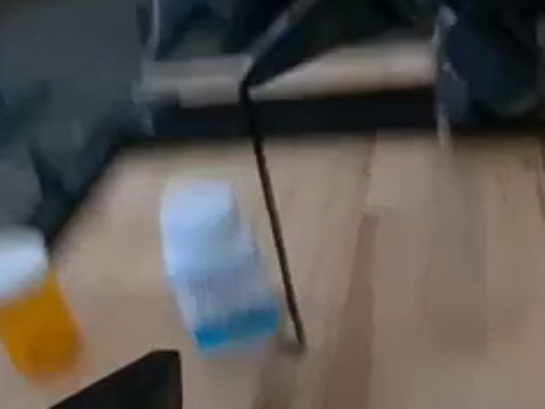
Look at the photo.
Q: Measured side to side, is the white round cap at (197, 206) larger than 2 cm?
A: Yes.
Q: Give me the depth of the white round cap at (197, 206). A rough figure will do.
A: 37 cm.
